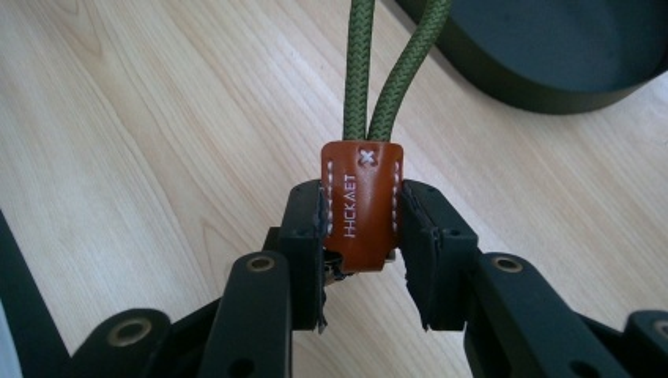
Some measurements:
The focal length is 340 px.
(1) What distance separates point (367, 237) from the camera?
Solution: Judging by eye, point (367, 237) is 98 mm from the camera.
(2) What is the direct line distance between the dark oval tray at pixel (552, 54) and point (662, 155)?
Solution: Measured point to point, the dark oval tray at pixel (552, 54) and point (662, 155) are 87 mm apart.
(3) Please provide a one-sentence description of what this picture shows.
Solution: A black gripper holds a brown leather piece attached to a green braided cord above a light wood-grain surface, with part of a dark tray-like container visible at the upper right.
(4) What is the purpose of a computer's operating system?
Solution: An operating system manages a computer's hardware and allows other programs to run on it.
(5) what depth is the dark oval tray at pixel (552, 54) at
Solution: From where the picture was taken, the dark oval tray at pixel (552, 54) is about 217 mm away.
(6) What depth would a depth sensor at the camera report for point (259, 345)?
Solution: The image puts point (259, 345) at a depth of 51 mm.
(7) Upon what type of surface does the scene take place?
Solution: A light wood-grain surface
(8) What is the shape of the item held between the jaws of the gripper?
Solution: It is roughly rectangular with rounded corners.
